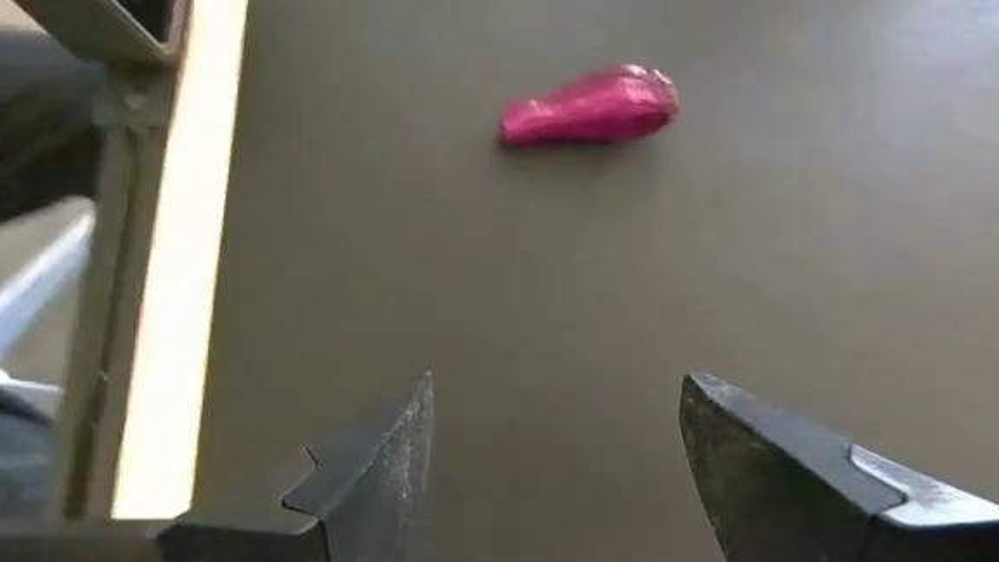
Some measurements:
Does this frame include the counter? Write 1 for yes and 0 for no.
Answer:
1
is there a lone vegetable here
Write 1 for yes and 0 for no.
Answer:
1
